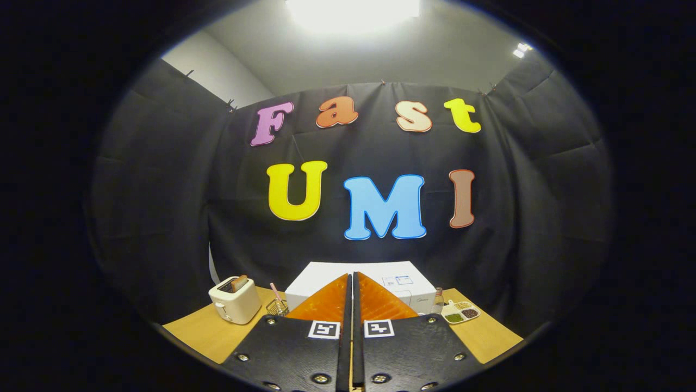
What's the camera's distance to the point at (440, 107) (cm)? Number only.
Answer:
77
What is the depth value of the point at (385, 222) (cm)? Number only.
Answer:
72
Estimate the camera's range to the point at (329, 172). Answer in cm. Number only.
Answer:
78
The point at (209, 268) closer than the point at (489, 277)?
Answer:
No.
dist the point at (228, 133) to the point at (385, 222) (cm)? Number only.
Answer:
114
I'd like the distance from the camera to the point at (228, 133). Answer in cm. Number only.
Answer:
88
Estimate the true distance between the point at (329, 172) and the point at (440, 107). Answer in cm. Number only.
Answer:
75
